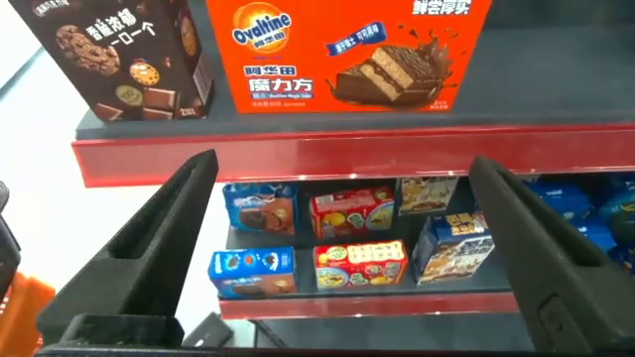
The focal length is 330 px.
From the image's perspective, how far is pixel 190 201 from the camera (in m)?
0.101

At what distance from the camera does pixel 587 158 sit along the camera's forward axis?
0.873 ft

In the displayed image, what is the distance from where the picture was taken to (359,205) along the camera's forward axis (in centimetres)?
58.9

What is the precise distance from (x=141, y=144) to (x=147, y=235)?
198 millimetres

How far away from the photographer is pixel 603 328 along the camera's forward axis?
0.065 meters

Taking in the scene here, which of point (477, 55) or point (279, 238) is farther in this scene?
point (279, 238)

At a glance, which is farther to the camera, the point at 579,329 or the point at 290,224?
the point at 290,224

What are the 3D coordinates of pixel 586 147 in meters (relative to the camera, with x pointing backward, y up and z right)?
(-0.260, 0.028, 0.219)

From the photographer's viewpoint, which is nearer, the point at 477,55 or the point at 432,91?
the point at 432,91

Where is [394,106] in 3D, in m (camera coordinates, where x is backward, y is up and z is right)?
(-0.254, 0.059, 0.060)

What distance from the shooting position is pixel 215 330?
0.988 meters

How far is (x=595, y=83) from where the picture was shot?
29.0 centimetres

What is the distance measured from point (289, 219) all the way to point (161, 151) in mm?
388

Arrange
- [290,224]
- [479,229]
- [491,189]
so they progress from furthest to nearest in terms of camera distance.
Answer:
[290,224] > [479,229] > [491,189]

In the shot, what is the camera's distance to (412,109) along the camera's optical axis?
257 millimetres

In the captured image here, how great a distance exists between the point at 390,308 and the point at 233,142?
0.467 meters

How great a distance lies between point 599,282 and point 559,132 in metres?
0.230

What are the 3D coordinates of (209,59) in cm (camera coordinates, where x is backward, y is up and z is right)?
(-29.4, 11.1, -9.9)

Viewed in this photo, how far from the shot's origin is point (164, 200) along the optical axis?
0.097 metres

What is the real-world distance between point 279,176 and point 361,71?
10.3cm

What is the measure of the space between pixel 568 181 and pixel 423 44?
0.516m

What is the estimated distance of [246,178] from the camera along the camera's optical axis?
269 millimetres

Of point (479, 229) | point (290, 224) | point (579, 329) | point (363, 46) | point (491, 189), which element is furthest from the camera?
point (290, 224)
